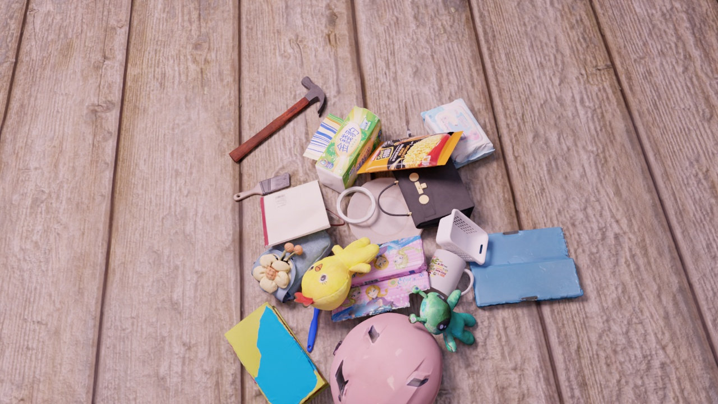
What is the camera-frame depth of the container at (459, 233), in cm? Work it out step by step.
Opposite edges: (438, 223), (487, 248)
Physical span across the line of sight ≈ 12.1 cm
Span in pixels = sqrt((487 - 438)^2 + (248 - 223)^2) = 55 px
Focal length ≈ 510 px
Depth = focal length * physical span / span in pixels = 510 * 12.1 / 55 = 112.2 cm
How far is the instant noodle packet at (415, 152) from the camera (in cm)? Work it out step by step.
Opposite edges: (357, 172), (462, 131)
Physical span across the line of sight ≈ 26.3 cm
Span in pixels = sqrt((462 - 357)^2 + (172 - 131)^2) = 113 px
Depth = focal length * physical span / span in pixels = 510 * 26.3 / 113 = 118.7 cm
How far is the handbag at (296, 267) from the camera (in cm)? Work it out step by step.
Opposite edges: (325, 231), (274, 296)
Physical span across the line of sight ≈ 18.8 cm
Span in pixels = sqrt((325 - 274)^2 + (296 - 231)^2) = 83 px
Depth = focal length * physical span / span in pixels = 510 * 18.8 / 83 = 115.5 cm
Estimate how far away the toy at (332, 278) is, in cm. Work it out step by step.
Opposite edges: (366, 237), (306, 306)
Physical span across the line of sight ≈ 19.6 cm
Span in pixels = sqrt((366 - 306)^2 + (306 - 237)^2) = 91 px
Depth = focal length * physical span / span in pixels = 510 * 19.6 / 91 = 109.8 cm
